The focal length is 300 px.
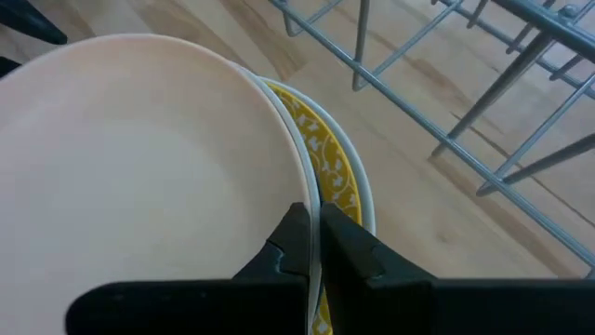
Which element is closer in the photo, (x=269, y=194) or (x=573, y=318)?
(x=573, y=318)

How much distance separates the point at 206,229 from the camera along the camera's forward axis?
0.14 meters

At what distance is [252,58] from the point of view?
0.27 meters

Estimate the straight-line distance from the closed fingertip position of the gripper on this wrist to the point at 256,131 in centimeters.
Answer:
5.0

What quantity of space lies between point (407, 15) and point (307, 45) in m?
0.09

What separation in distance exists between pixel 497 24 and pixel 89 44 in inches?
11.81

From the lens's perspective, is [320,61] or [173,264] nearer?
[173,264]

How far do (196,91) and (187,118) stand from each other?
1.4 centimetres

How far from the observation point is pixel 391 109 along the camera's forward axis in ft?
0.80

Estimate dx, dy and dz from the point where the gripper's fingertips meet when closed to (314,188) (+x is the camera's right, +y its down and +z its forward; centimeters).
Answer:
(-0.4, -1.0, 0.1)

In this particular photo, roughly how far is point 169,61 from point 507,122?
23.6 centimetres

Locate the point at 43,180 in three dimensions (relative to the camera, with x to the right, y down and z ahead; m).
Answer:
(-0.130, 0.008, 0.154)

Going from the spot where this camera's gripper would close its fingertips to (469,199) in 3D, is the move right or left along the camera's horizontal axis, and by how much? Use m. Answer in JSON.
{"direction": "right", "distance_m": 0.112}

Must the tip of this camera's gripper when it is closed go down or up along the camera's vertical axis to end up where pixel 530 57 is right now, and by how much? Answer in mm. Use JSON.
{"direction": "up", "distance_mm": 51}

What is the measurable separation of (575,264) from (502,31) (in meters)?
0.19

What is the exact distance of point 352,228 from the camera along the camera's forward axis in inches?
3.29

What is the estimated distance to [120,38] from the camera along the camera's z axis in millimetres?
146

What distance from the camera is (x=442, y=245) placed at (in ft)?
0.68

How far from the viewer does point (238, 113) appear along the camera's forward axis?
136 millimetres

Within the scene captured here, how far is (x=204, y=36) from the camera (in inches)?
11.28

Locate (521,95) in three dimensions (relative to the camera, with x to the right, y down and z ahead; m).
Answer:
(0.174, -0.054, 0.234)

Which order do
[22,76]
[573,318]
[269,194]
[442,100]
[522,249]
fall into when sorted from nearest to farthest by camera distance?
[573,318]
[269,194]
[22,76]
[522,249]
[442,100]

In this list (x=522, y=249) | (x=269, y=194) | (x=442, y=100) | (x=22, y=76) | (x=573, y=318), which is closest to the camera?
(x=573, y=318)

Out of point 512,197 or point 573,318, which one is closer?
point 573,318

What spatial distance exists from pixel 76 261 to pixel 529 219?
0.27m

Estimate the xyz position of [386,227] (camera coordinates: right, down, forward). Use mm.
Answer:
(63, 44, 214)

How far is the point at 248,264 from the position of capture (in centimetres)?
6.5
